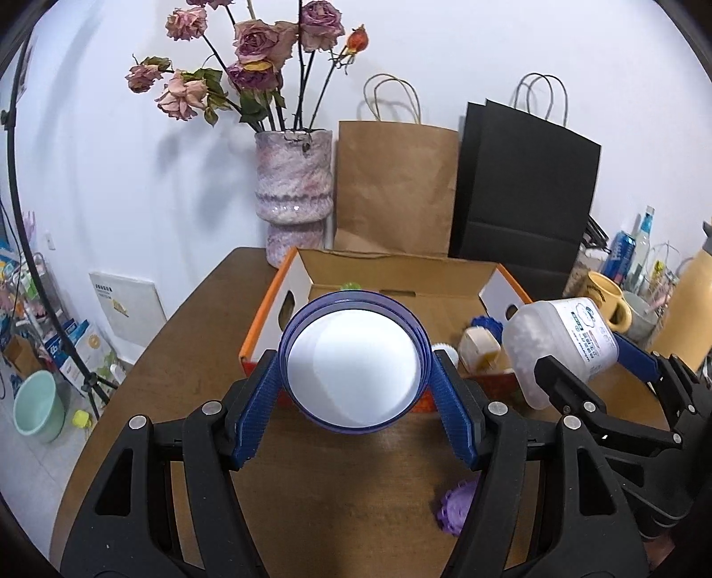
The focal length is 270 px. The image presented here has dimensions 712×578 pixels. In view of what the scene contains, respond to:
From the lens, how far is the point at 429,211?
425mm

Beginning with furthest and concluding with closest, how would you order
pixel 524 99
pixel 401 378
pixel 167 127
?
pixel 167 127 → pixel 524 99 → pixel 401 378

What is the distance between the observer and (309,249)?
0.389 meters

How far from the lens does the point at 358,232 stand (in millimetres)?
471

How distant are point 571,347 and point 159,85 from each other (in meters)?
0.775

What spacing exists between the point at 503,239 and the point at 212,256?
0.604 metres

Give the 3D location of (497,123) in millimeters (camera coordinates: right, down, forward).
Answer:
(209, -232, 313)

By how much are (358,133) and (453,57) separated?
234mm

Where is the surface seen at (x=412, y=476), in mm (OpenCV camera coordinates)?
(49, 166, 186)

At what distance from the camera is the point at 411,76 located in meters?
0.367

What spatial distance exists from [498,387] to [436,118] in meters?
0.428

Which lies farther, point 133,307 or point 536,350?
point 133,307

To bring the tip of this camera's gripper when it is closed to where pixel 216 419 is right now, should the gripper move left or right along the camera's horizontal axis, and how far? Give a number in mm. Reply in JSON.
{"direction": "left", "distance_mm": 40}

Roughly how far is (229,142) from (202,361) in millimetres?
412

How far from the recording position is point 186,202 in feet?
1.700

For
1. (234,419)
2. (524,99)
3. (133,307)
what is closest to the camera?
(234,419)

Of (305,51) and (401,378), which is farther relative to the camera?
(305,51)

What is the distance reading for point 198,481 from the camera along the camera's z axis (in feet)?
0.139

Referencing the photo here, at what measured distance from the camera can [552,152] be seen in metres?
0.315

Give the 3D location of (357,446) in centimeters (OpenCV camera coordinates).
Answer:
(0.2, 14.6, 21.2)

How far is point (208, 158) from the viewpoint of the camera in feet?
1.532

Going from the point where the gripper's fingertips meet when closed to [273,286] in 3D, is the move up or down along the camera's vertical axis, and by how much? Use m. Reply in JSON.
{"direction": "up", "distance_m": 0.030}

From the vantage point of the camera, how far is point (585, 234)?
0.378 meters

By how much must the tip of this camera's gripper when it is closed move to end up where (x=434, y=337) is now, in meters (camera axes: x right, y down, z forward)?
(0.104, 0.038, 0.212)

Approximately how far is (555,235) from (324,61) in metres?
0.503

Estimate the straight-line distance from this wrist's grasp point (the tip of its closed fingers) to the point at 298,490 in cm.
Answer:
14.6

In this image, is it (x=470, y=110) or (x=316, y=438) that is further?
(x=470, y=110)
